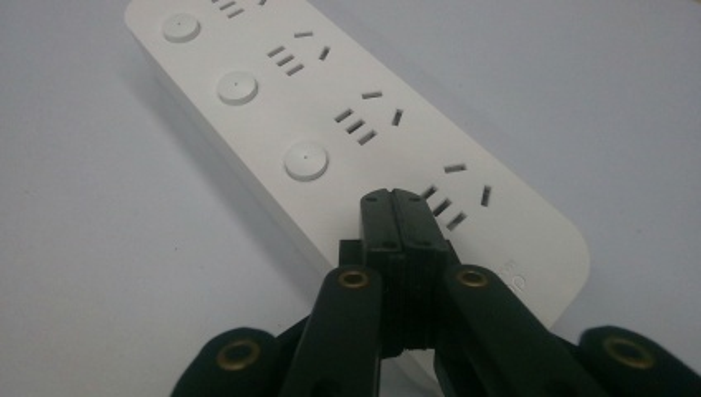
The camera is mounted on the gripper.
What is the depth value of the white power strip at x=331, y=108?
Roughly 131 mm from the viewpoint.
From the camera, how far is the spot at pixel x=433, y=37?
The spot at pixel x=433, y=37 sits about 192 mm away.
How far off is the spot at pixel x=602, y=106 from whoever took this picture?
174 mm.
